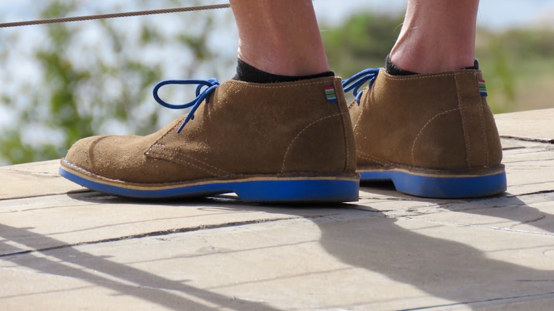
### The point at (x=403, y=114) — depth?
52.8 inches

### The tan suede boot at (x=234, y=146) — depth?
50.8 inches

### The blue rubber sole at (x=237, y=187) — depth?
51.0 inches

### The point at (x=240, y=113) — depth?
50.7 inches

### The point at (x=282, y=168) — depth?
50.1 inches

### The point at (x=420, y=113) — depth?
52.3 inches

